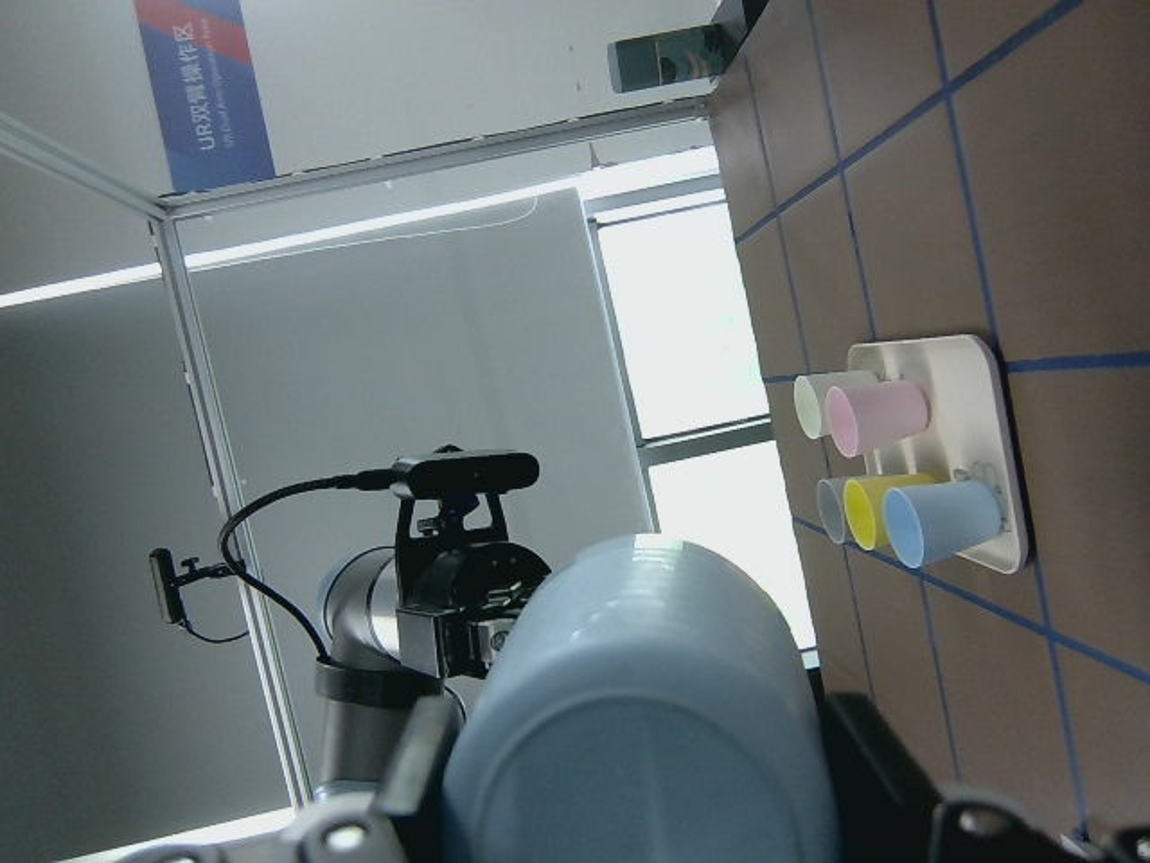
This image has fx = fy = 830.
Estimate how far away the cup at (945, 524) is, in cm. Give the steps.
Real size ≈ 6.3 cm
Edges: (933, 486), (955, 552)
Size in the image = √((955 − 933)² + (552 − 486)²) = 70 px
Distance = focal length × real size ÷ size in the image = 830 × 6.3 ÷ 70 = 74.7 cm
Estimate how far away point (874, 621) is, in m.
1.156
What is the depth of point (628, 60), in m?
1.296
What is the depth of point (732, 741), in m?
0.112
